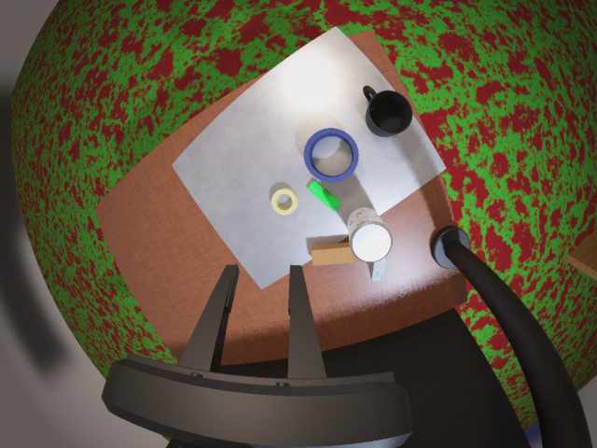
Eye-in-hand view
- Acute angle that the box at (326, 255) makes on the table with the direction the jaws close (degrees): 7°
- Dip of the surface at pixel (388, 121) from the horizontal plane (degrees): 0°
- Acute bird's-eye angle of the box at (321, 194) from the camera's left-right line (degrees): 39°
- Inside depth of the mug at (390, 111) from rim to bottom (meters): 0.06 m
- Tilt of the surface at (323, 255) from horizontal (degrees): 0°
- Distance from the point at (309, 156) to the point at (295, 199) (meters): 0.09 m
